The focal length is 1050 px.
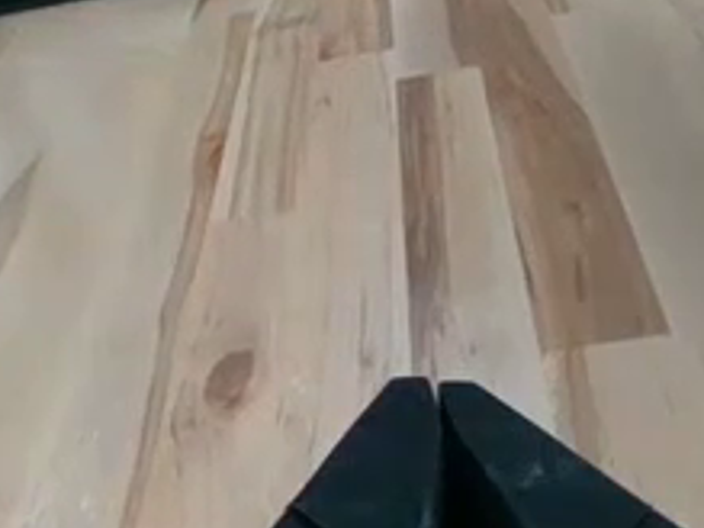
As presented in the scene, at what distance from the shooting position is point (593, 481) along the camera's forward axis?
0.080 metres

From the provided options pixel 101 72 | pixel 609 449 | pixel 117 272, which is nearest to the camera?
pixel 609 449

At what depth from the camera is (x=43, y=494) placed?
347mm

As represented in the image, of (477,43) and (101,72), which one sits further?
(101,72)

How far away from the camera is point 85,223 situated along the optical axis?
1.603 feet

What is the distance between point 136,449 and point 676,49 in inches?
13.04

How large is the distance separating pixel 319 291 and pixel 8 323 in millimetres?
133

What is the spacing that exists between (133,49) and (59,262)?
9.23 inches

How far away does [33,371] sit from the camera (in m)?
0.402

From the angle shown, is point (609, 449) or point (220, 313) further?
point (220, 313)

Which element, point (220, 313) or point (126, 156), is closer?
point (220, 313)

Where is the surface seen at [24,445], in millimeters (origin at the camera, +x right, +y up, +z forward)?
(-116, -64, 368)

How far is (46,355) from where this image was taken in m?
0.411

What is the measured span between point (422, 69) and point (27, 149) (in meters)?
0.219

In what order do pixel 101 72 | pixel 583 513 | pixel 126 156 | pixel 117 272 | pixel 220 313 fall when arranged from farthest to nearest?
pixel 101 72
pixel 126 156
pixel 117 272
pixel 220 313
pixel 583 513

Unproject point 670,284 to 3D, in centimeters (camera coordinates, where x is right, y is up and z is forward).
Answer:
(11.4, -0.7, 37.3)

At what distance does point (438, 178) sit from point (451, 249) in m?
0.056

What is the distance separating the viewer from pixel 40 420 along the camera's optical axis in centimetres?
37.8

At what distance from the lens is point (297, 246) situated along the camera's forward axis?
0.439 m

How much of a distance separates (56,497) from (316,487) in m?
0.288

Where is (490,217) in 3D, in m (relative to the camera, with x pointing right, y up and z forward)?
(0.057, 0.019, 0.429)

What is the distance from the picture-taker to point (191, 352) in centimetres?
39.5

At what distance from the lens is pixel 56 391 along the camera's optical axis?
390 mm
